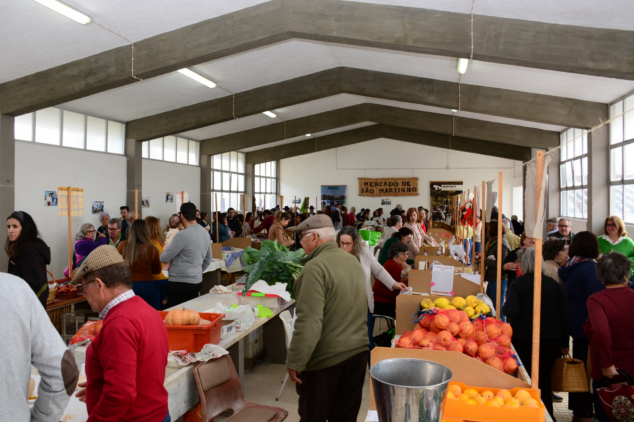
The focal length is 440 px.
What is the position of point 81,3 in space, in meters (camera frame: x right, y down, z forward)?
(-2.66, -2.35, 5.01)

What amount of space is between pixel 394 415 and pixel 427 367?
29 centimetres

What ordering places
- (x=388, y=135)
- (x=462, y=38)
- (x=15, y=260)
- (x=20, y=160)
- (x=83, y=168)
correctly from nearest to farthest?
1. (x=15, y=260)
2. (x=462, y=38)
3. (x=20, y=160)
4. (x=83, y=168)
5. (x=388, y=135)

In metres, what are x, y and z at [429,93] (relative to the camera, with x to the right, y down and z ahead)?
(2.17, -2.26, 8.54)

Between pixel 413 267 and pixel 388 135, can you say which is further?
pixel 388 135

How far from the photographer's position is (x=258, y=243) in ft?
30.3

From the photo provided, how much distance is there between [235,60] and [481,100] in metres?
4.57

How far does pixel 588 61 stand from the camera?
520 centimetres

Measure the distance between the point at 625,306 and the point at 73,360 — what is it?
2.84m

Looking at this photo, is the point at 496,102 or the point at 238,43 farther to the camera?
the point at 496,102

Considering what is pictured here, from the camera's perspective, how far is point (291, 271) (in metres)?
3.05

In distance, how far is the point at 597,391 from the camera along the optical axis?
2539mm

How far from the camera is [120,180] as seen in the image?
395 inches

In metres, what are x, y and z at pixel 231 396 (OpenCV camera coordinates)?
(-0.51, 1.12, 2.66)

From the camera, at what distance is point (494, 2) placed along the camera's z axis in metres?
5.04

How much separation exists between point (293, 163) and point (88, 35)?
1303cm

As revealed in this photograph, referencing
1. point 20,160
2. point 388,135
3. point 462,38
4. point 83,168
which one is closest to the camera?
point 462,38

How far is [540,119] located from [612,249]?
12.9 feet

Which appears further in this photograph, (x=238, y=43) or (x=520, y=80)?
(x=520, y=80)

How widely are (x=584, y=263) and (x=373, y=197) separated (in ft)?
47.3

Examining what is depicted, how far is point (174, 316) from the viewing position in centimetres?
273

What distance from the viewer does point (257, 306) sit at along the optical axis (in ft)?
12.5

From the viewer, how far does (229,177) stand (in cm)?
1547
